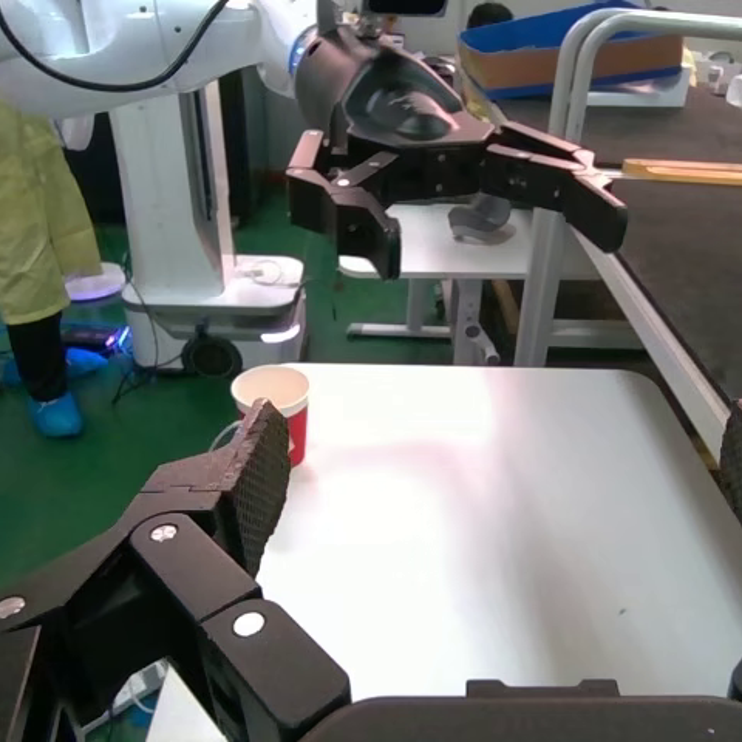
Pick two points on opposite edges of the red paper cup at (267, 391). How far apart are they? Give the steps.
Real size ≈ 9.3 cm
Opposite edges: (247, 371), (306, 428)
Size in the image = √((306 - 247)² + (428 - 371)²) = 82 px
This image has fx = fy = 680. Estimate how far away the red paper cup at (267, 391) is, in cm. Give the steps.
Depth = focal length × real size / size in the image = 680 × 9.3 / 82 = 77.1 cm
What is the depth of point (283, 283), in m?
2.355
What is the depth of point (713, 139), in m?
1.430
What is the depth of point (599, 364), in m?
1.399
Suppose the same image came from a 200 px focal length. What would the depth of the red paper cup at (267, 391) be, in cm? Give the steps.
Depth = focal length × real size / size in the image = 200 × 9.3 / 82 = 22.7 cm
